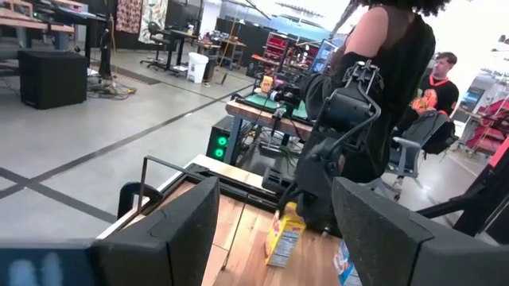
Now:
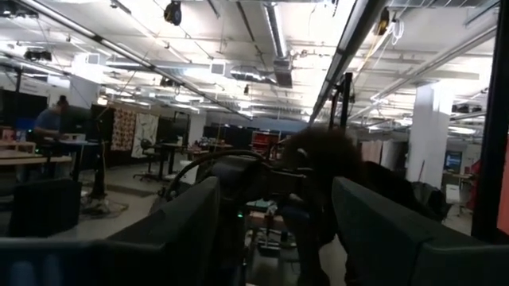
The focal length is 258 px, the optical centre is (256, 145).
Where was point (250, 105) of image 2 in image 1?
[270, 1]
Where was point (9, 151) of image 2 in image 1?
[4, 9]
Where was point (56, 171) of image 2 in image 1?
[60, 42]
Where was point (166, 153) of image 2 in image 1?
[175, 42]
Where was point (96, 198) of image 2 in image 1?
[104, 78]
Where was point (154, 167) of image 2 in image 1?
[162, 55]
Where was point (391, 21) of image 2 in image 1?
out of view
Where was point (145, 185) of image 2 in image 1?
[152, 73]
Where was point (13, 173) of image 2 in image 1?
[16, 39]
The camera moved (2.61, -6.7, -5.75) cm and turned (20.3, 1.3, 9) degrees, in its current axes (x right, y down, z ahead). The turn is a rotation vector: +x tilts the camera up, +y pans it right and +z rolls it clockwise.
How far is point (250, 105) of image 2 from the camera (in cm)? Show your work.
In image 1: (270, 1)
Lens distortion: small
Corrected for the turn = (270, 1) rotated by (-20.3, -1.3, -9) degrees = (249, 105)
Shift in x = 249 - 250 = -1 px, too small to triangulate
Estimated depth ≈ 547.4 cm
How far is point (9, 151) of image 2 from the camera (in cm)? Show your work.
In image 1: (4, 9)
Lens distortion: small
Corrected for the turn = (4, 9) rotated by (-20.3, -1.3, -9) degrees = (5, 146)
Shift in y = 146 - 151 = -5 px, too small to triangulate
Estimated depth ≈ 278.2 cm
